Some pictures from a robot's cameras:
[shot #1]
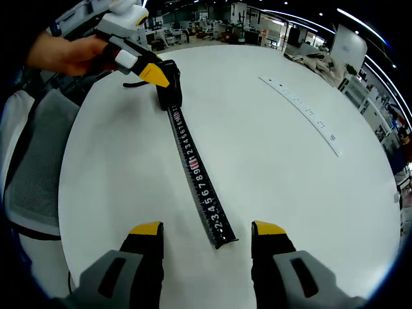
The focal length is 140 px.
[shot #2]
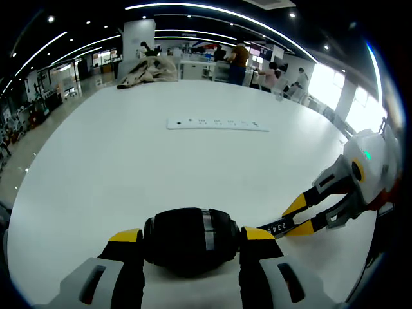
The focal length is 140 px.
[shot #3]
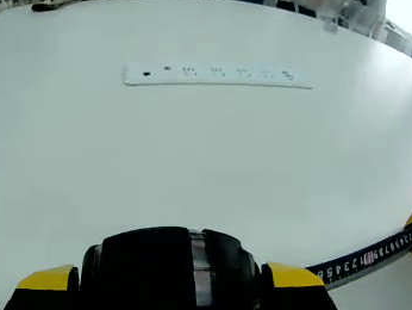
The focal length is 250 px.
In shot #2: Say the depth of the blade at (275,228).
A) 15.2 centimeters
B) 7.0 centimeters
A
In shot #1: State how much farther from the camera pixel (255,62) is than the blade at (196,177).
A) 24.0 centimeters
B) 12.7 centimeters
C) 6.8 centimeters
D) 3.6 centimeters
A
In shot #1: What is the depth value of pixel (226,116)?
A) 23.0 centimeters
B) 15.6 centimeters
A
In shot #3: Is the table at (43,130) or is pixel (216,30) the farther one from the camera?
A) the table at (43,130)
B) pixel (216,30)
B
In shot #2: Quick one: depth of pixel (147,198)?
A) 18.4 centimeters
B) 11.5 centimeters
A
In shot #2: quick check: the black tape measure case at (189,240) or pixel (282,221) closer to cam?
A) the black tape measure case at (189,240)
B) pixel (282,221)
A
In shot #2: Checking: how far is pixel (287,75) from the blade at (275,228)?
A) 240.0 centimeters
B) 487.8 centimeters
B
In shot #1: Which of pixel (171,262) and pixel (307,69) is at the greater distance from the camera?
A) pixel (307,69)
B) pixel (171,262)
A
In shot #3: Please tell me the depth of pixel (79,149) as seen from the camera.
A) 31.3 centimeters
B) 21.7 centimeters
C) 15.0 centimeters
B
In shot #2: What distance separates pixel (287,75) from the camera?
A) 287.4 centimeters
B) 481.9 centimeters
A
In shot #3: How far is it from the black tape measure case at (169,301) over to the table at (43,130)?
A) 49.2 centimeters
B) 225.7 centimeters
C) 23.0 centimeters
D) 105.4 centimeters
C
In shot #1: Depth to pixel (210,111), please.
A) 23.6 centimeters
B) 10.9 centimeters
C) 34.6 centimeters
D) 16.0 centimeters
A
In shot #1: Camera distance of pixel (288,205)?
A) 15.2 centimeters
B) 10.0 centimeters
A
